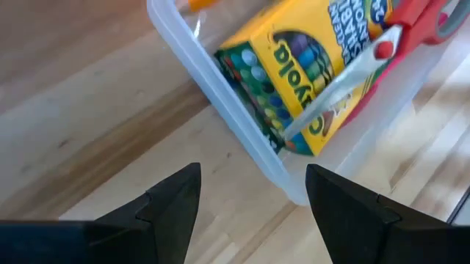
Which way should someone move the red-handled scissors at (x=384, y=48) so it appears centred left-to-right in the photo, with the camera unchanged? left
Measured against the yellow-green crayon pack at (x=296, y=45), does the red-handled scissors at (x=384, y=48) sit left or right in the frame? right
